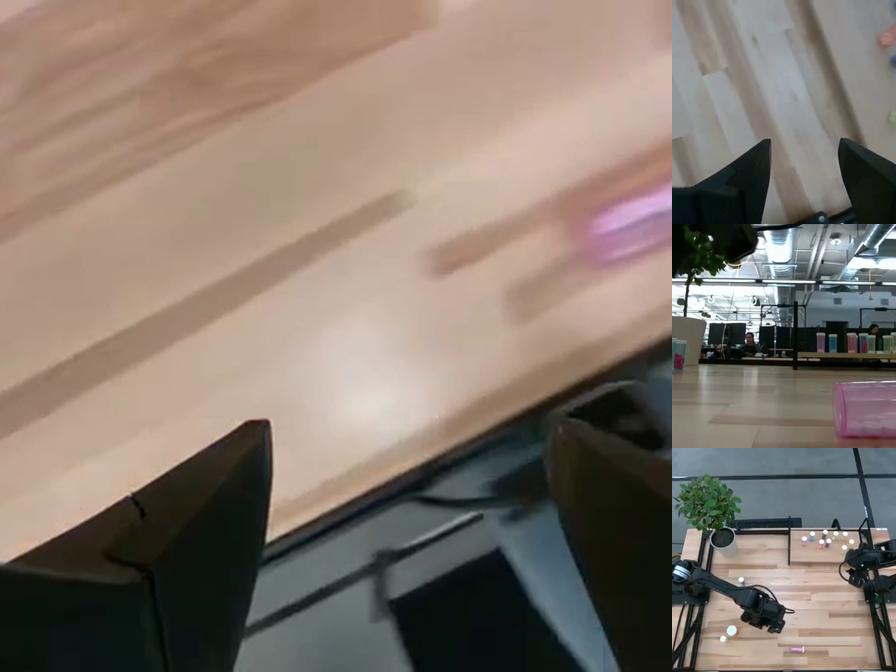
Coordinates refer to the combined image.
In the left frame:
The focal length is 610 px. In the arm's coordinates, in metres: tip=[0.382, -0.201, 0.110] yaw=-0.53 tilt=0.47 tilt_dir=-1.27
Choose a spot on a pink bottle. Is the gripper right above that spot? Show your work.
Pink bottle: at (665, 202)
Going straight down, the gripper lands at: (266, 204)
Error right in the image ≈ 0.154 m
Error up in the image ≈ -0.019 m
Image right, in the arm's axes = (cos(yaw), sin(yaw)) = (cos(-0.53), sin(-0.53)) = (0.863, -0.506)
Image up, in the arm's axes = (-sin(yaw), cos(yaw)) = (0.506, 0.863)
Move = error right × image right + error up × image up = 0.154 × (0.863, -0.506) + (-0.019) × (0.506, 0.863) = (0.123, -0.094) m
Goal = tip + move = (0.382, -0.201) + (0.123, -0.094) = (0.505, -0.295) m
Length of the move = √(0.123² + (-0.094)²) = 0.155 m
Lined up (within 0.02 m)? 0.155 ≥ 0.02, so no
